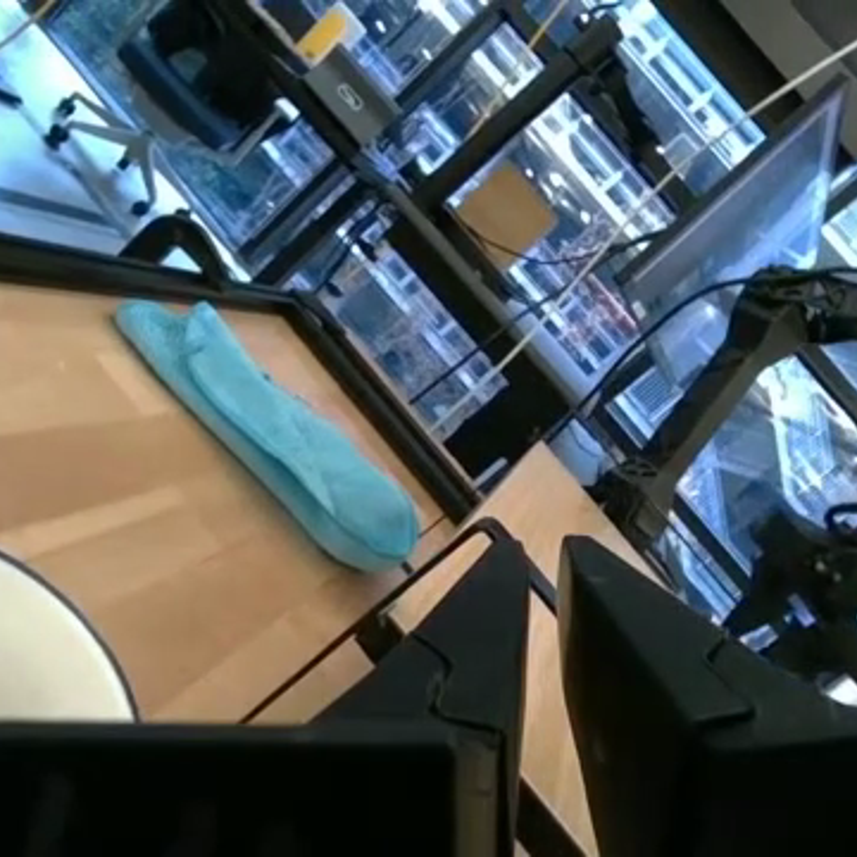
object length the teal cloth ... 241 millimetres.
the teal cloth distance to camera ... 518 millimetres.
